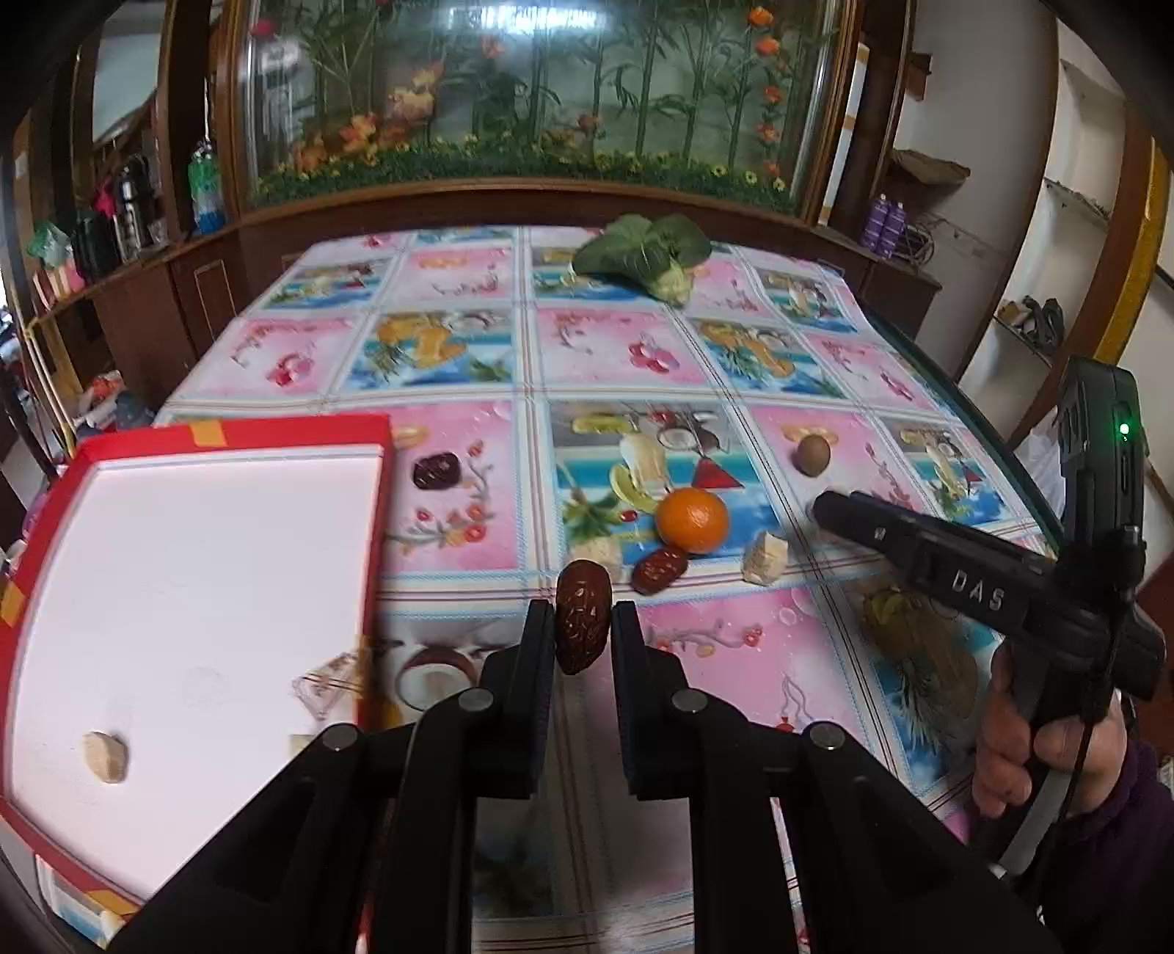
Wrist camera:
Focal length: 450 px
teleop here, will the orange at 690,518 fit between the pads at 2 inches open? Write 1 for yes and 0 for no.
1
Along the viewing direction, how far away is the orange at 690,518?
7.9 inches.
